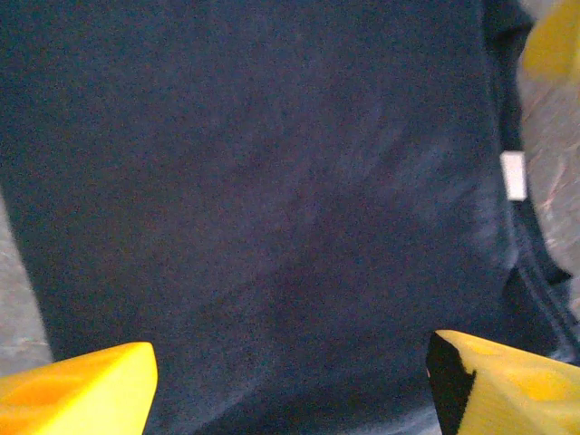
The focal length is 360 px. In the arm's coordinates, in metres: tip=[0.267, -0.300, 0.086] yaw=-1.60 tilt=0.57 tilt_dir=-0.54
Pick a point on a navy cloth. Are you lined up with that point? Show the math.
Navy cloth: pixel (255, 188)
Going straight down, the gripper lands at: (246, 302)
Offset right in the picture ≈ 0.005 m
Offset up in the picture ≈ 0.051 m
Picture right, in the arm's axes = (cos(yaw), sin(yaw)) = (cos(-1.60), sin(-1.60)) = (-0.029, -1.000)
Picture up, in the arm's axes = (-sin(yaw), cos(yaw)) = (1.000, -0.029)
Move = offset right · picture right + offset up · picture up = 0.005 · (-0.029, -1.000) + 0.051 · (1.000, -0.029) = (0.051, -0.006) m
New position = tip + move = (0.267, -0.300) + (0.051, -0.006) = (0.318, -0.306) m
Distance to move = √(0.051² + (-0.006)²) = 0.051 m
Lined up (within 0.02 m)? 0.051 ≥ 0.02, so no
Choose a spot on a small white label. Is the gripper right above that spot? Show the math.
Small white label: pixel (512, 159)
Going straight down, the gripper lands at: (246, 302)
Offset right in the picture ≈ 0.149 m
Offset up in the picture ≈ 0.070 m
Picture right, in the arm's axes = (cos(yaw), sin(yaw)) = (cos(-1.60), sin(-1.60)) = (-0.029, -1.000)
Picture up, in the arm's axes = (-sin(yaw), cos(yaw)) = (1.000, -0.029)
Move = offset right · picture right + offset up · picture up = 0.149 · (-0.029, -1.000) + 0.070 · (1.000, -0.029) = (0.066, -0.151) m
New position = tip + move = (0.267, -0.300) + (0.066, -0.151) = (0.333, -0.451) m
Distance to move = √(0.066² + (-0.151)²) = 0.165 m
Lined up (within 0.02 m)? 0.165 ≥ 0.02, so no
